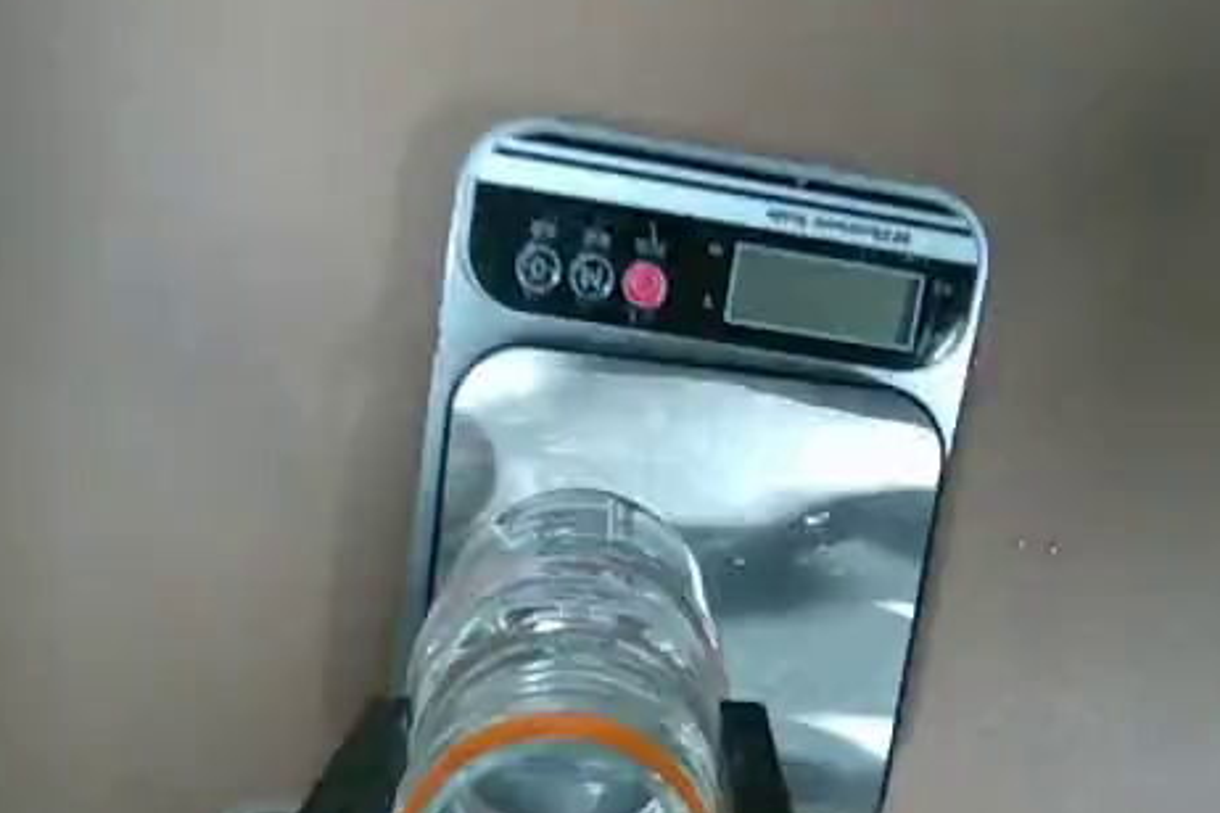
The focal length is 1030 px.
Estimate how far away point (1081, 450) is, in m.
0.32
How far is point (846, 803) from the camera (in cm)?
30.4
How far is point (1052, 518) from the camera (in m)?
0.32
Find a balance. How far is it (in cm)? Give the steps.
Pixel: (719, 339)
Edge pixels: (428, 416), (936, 518)
Apparent size = √((936 − 428)² + (518 − 416)²) = 518 px
Real size ≈ 14.6 cm
Depth = focal length × real size ÷ apparent size = 1030 × 14.6 ÷ 518 = 29.0 cm
